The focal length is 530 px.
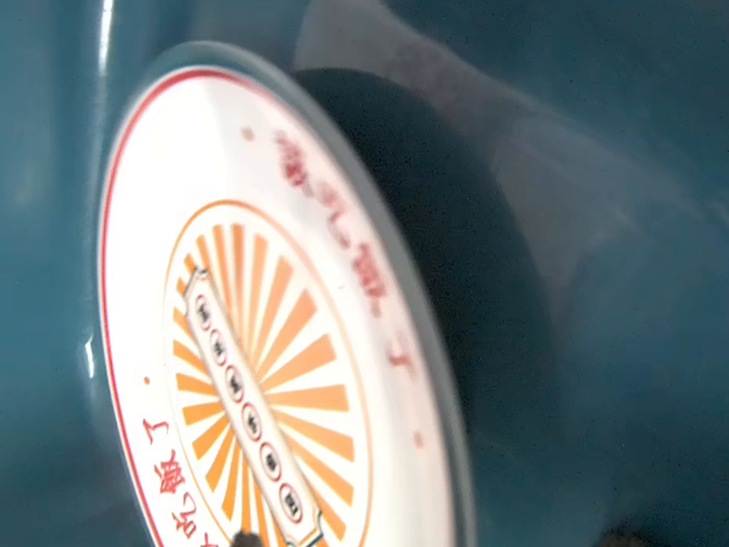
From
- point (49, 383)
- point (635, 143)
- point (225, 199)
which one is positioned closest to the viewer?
point (635, 143)

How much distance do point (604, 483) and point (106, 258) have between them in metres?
0.179

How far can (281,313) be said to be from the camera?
0.449ft

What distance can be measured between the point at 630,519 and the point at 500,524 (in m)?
0.030

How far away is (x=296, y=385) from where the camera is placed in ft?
0.454

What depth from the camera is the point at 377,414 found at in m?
0.114

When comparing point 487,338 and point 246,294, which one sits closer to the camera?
point 487,338

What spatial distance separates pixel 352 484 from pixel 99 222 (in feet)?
0.497

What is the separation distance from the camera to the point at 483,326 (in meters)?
0.103

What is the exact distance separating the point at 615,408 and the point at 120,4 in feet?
0.588

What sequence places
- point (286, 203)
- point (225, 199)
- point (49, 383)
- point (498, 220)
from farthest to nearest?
point (49, 383) > point (225, 199) > point (286, 203) > point (498, 220)

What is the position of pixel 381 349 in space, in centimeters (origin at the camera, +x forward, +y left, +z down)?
(10.7, -0.4, 1.4)

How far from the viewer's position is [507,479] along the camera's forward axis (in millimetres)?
106

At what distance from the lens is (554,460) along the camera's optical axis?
97mm

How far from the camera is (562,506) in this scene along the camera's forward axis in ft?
0.320

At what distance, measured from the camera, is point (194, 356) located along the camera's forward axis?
7.04 inches

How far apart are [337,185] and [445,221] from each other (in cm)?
2.3

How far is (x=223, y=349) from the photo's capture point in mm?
164

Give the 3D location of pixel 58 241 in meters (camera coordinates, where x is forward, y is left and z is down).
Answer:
(0.220, 0.113, -0.011)

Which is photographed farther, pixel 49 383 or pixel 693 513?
pixel 49 383

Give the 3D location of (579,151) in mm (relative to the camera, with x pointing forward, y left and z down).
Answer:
(82, -36, -19)

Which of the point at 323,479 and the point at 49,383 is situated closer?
the point at 323,479

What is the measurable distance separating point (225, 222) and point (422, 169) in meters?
0.064
